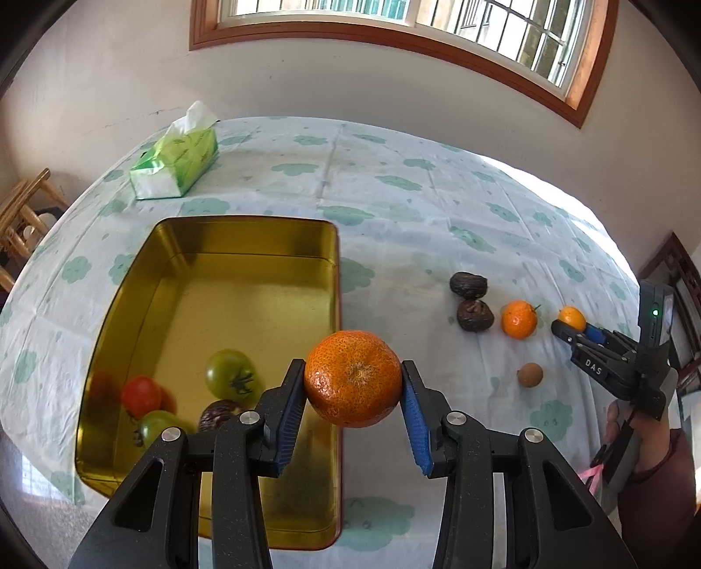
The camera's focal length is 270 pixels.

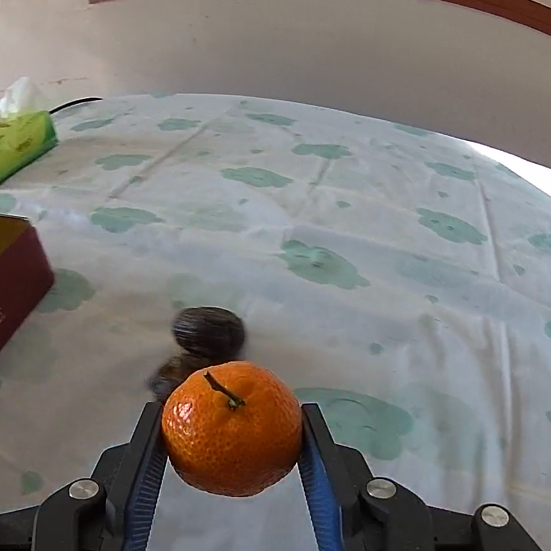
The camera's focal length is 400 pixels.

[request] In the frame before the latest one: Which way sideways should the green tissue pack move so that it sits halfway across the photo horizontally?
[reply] right
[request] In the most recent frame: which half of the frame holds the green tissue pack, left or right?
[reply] left
